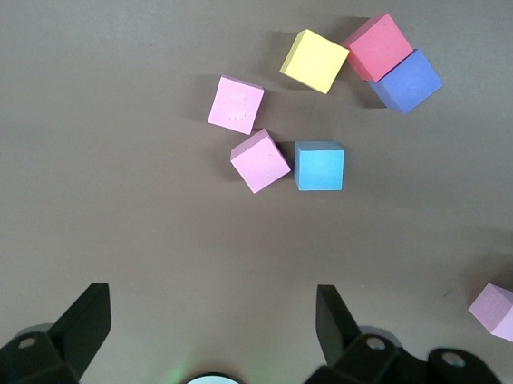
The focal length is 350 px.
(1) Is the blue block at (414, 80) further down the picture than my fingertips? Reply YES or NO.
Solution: NO.
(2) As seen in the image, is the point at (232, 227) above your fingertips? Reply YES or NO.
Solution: YES.
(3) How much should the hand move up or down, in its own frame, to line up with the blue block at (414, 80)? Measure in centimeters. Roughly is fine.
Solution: Up by 16 cm.
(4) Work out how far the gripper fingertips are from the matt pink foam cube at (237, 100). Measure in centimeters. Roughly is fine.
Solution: 34 cm.
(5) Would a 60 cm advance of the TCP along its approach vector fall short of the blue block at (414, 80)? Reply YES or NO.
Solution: NO.
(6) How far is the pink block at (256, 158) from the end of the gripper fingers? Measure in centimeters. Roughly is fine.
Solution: 34 cm.
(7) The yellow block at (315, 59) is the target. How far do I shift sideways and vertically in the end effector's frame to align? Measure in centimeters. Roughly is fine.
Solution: Right by 11 cm and up by 18 cm.
